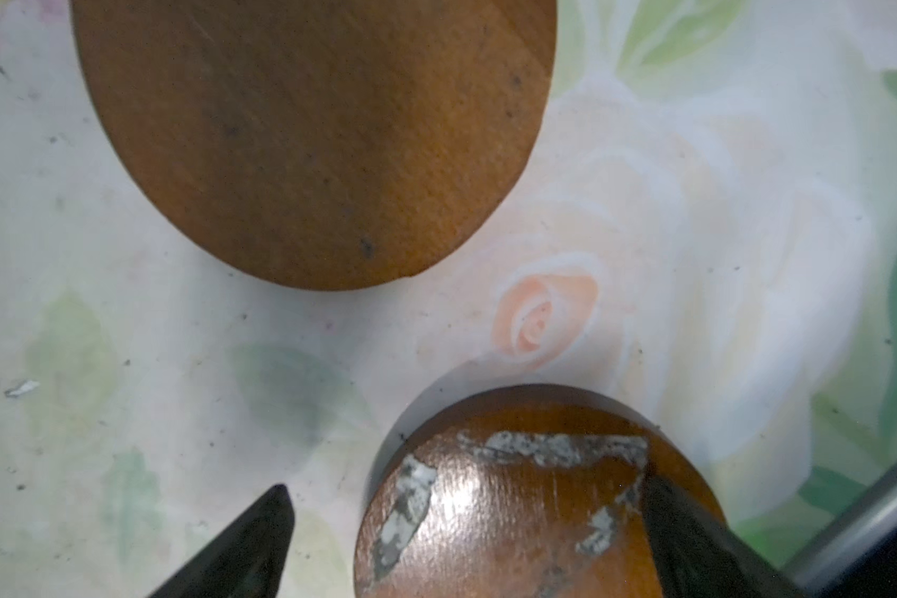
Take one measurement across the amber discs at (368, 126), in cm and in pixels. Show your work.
True size ≈ 10.4 cm
Opposite edges: (102, 126), (540, 126)
Size in pixels = 540 − 102 = 438 px
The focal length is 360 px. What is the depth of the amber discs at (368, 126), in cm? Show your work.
Distance = focal length × true size ÷ size in pixels = 360 × 10.4 ÷ 438 = 8.5 cm
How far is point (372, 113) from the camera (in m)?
0.084
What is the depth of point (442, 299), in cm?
9.9
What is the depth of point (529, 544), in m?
0.094
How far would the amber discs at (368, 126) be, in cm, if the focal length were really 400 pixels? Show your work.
Distance = focal length × true size ÷ size in pixels = 400 × 10.4 ÷ 438 = 9.5 cm
